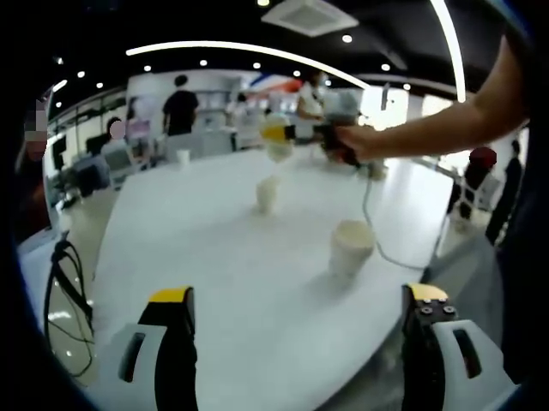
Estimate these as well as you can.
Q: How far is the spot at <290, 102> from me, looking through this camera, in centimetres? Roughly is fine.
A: 629 centimetres
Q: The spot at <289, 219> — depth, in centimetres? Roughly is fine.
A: 51 centimetres
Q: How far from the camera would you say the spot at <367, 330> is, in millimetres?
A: 226 millimetres
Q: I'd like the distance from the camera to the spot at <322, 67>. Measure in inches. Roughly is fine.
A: 184 inches
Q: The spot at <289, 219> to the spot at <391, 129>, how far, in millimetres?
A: 346 millimetres
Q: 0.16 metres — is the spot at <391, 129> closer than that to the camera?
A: nope
